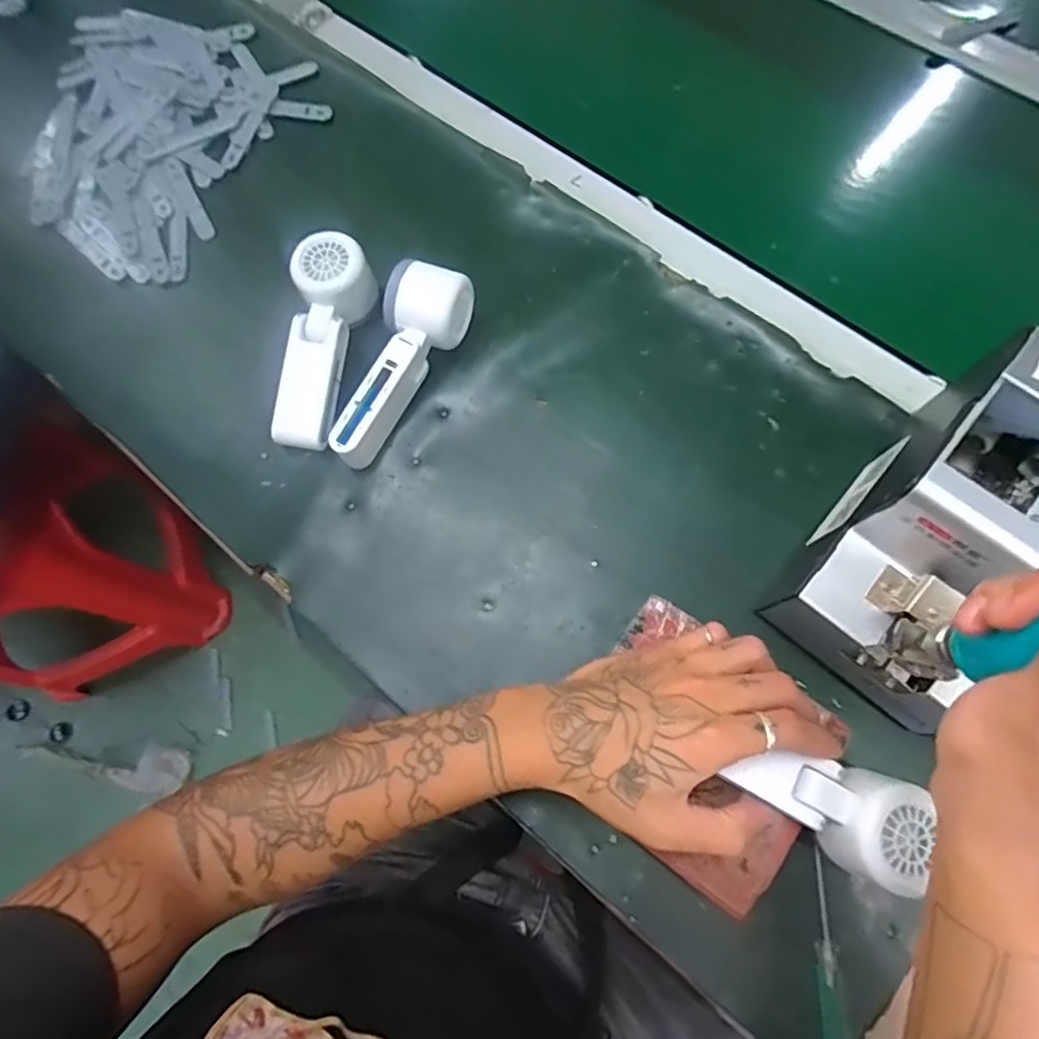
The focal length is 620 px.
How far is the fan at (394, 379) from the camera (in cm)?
46.1
